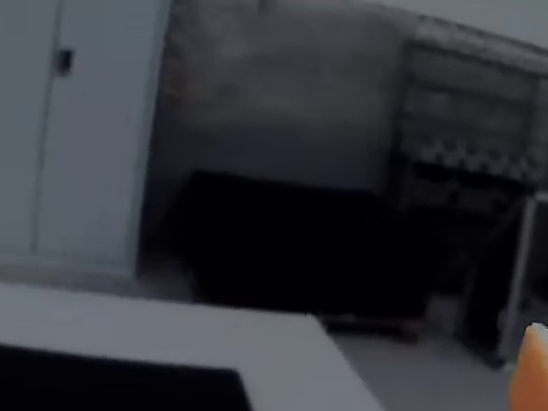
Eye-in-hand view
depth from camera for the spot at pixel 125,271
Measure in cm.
Close to 371.8 centimetres.
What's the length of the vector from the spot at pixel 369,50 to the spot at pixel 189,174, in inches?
About 48.8 inches.
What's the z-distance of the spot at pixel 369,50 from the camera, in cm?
Close to 427.1 centimetres.
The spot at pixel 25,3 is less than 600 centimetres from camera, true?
yes
